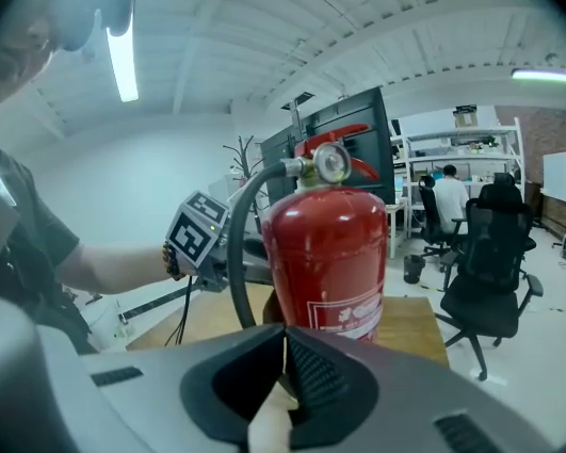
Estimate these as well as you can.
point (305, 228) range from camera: 11.4 cm
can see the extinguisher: True
